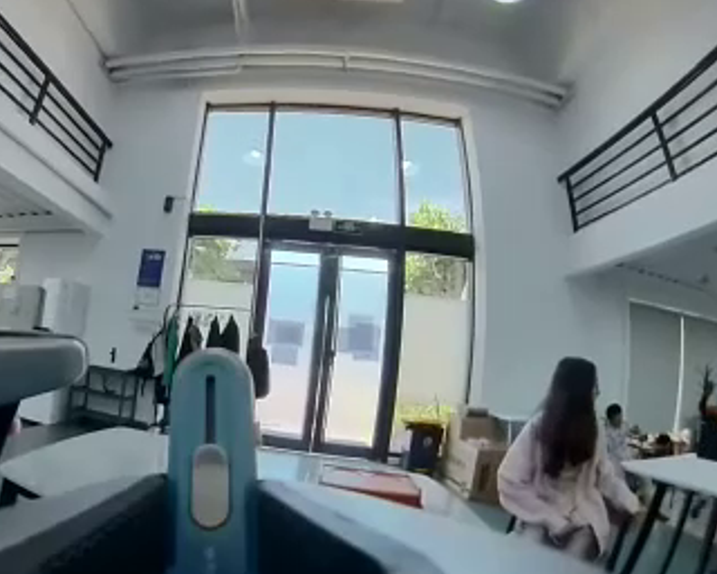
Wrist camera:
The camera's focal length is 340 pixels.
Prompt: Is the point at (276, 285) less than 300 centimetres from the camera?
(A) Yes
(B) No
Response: B

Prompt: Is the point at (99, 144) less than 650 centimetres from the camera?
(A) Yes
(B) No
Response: A

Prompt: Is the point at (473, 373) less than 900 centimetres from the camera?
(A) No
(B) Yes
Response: B

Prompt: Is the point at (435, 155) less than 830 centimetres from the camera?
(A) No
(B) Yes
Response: B

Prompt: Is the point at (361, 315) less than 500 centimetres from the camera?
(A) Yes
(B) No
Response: A

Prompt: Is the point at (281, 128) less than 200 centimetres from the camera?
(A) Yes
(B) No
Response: B

